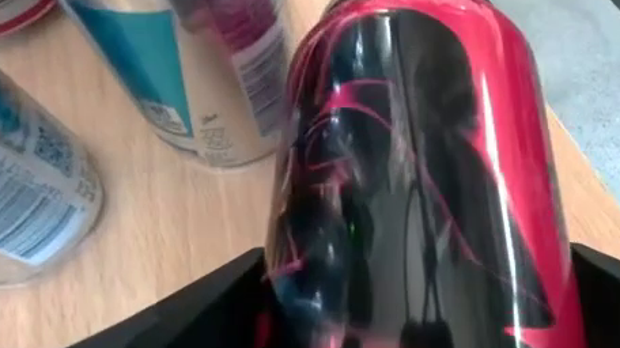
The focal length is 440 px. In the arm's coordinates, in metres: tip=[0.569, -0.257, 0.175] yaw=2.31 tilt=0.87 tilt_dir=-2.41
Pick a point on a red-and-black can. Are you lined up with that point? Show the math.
Red-and-black can: pixel (414, 214)
Spot straight below the gripper: (418, 274)
Offset right in the picture ≈ -0.003 m
Offset up in the picture ≈ -0.002 m
Picture right, in the arm's axes = (cos(yaw), sin(yaw)) = (cos(2.31), sin(2.31)) = (-0.674, 0.739)
Picture up, in the arm's axes = (-sin(yaw), cos(yaw)) = (-0.739, -0.674)
Move = offset right · picture right + offset up · picture up = -0.003 · (-0.674, 0.739) + (-0.002) · (-0.739, -0.674) = (0.004, -0.001) m
New position = tip + move = (0.569, -0.257) + (0.004, -0.001) = (0.573, -0.258) m
Length of the move = √(0.004² + (-0.001)²) = 0.004 m
Lined up (within 0.02 m)? 0.004 < 0.02, so yes
